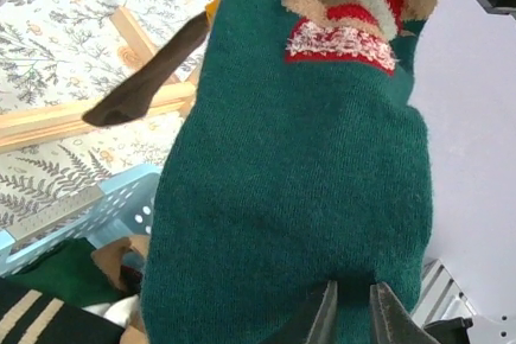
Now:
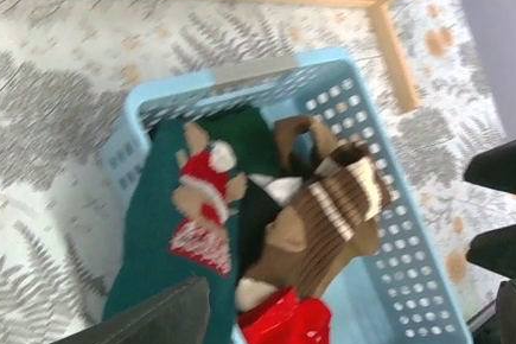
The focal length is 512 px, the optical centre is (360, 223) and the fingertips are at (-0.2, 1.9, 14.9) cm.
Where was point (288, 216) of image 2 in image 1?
[132, 336]
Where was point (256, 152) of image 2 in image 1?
[87, 284]
